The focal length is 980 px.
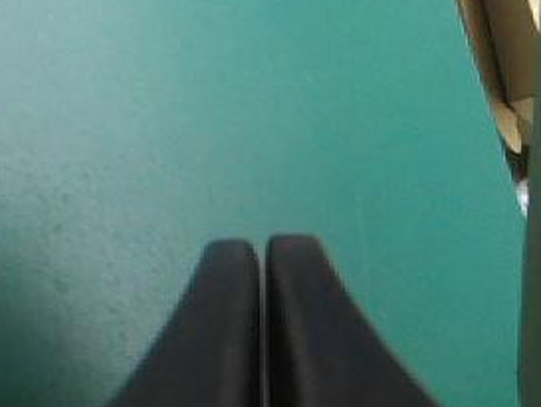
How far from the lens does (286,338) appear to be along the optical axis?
0.095 metres

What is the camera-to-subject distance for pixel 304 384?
0.285ft

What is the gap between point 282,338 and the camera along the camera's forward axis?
3.81 inches

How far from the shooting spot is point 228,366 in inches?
3.54

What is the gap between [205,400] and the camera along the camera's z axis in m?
0.084

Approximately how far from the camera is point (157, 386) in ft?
0.285

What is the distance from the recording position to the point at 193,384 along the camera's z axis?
8.7cm
